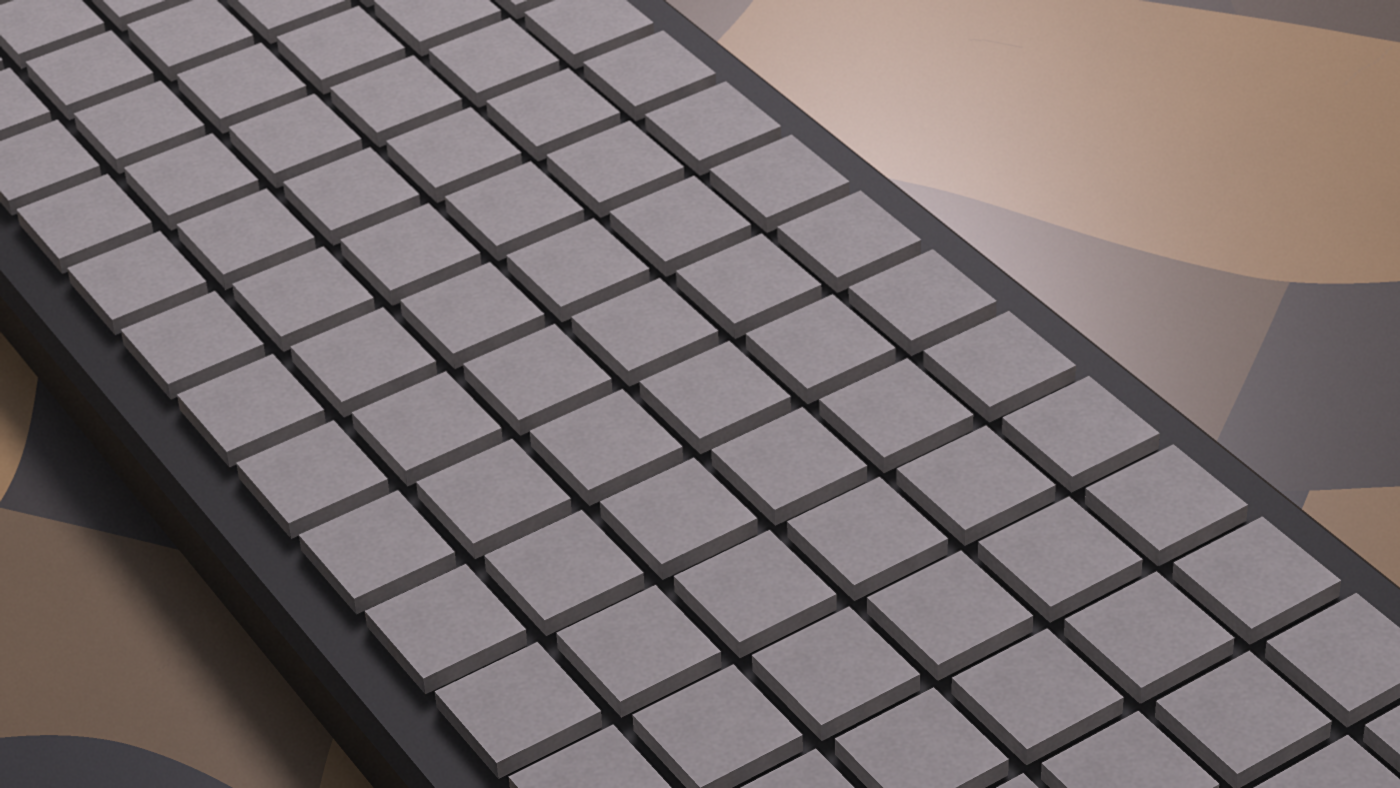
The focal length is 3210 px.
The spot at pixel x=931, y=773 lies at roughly 16 inches from the camera.
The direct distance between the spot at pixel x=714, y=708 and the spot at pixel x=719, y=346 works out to 3 inches.
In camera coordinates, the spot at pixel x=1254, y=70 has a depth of 22 inches.
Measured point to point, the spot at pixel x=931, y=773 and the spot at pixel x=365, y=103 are 7 inches apart.
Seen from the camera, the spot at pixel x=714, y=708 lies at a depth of 17 inches.
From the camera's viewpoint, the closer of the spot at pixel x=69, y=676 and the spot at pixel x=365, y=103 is the spot at pixel x=69, y=676.
